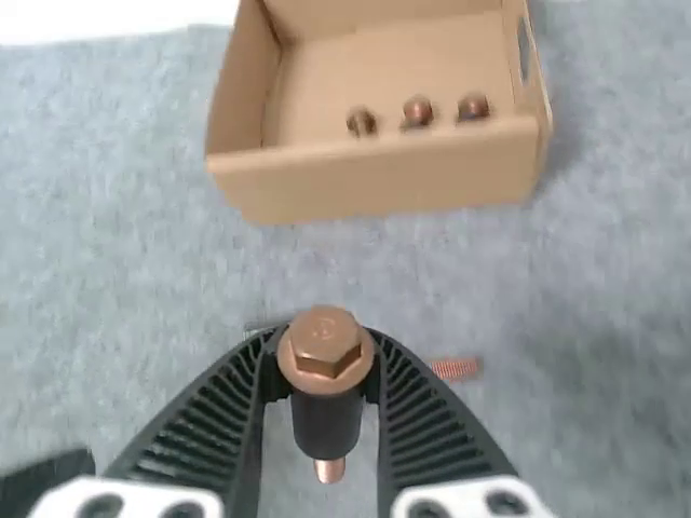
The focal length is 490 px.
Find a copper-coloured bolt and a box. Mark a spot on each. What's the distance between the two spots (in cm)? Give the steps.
Copper-coloured bolt: at (473, 107), depth ≈ 31.8 cm
Box: at (306, 59), depth ≈ 40.3 cm
Gap in the image plane ≈ 13.5 cm
Depth gap = 40.3 − 31.8 = 8.5 cm
Distance = √(gap in the image plane² + depth gap²) = √(13.5² + 8.5²) = 16.0 cm
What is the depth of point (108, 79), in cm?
45.8
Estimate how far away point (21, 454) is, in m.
0.298
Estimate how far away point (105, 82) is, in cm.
45.7
